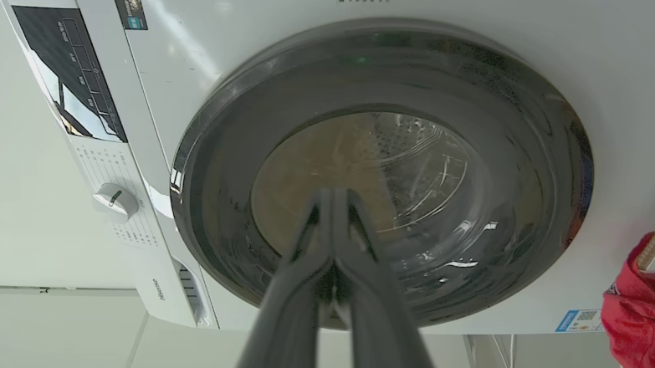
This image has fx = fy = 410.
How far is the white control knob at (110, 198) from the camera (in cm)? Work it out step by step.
Actual size ≈ 5.2 cm
Edge pixels: (99, 188), (130, 216)
Size in pixels = √((130 − 99)² + (216 − 188)²) = 42 px
Distance from the camera = focal length × actual size ÷ size in pixels = 410 × 5.2 ÷ 42 = 50.8 cm
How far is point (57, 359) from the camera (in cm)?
153.9
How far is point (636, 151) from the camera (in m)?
0.468
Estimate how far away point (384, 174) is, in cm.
55.4
